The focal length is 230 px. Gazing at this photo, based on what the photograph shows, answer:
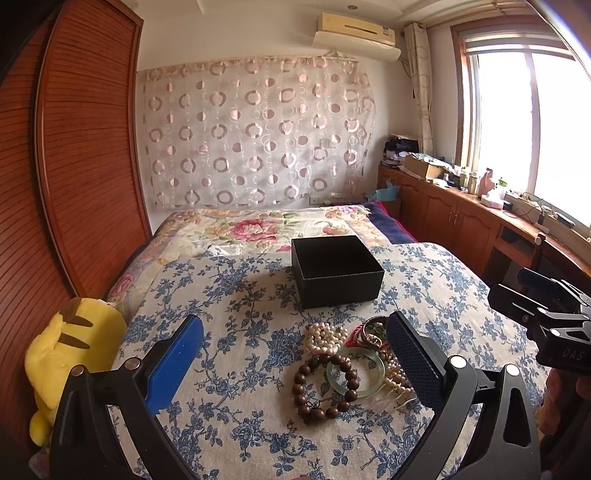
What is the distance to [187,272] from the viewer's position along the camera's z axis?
0.422 m

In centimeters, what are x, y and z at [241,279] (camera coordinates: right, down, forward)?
(-9.8, 5.2, 40.6)

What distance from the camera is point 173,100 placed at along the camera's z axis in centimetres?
154.4

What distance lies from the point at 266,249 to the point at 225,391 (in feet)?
2.913

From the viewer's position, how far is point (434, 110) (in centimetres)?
162.7

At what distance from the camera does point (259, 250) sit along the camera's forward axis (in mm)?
1070

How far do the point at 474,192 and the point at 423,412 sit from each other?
71.60 inches

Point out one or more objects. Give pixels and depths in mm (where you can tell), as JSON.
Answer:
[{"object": "open black box", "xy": [336, 271]}, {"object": "wooden wardrobe", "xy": [81, 185]}, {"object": "brown wooden bead bracelet", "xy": [322, 388]}, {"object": "yellow plush toy", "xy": [70, 351]}, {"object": "green jade bangle", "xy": [357, 371]}, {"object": "blue-flowered bedspread", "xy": [240, 332], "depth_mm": 297}]

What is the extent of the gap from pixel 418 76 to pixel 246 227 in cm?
217.0

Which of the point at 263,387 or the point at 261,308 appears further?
the point at 261,308

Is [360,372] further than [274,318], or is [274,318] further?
[274,318]

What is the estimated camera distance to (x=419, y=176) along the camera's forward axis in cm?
165.5

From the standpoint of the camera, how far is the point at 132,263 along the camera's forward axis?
828 mm

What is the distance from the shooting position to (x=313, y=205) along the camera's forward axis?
231.9cm

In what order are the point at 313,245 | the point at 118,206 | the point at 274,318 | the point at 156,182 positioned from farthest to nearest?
the point at 156,182 > the point at 118,206 > the point at 313,245 > the point at 274,318

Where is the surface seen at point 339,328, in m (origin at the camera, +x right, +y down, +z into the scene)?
(0.059, 0.104, 0.290)

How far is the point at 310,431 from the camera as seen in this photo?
0.176 meters

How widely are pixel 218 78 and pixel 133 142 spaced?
1166 mm
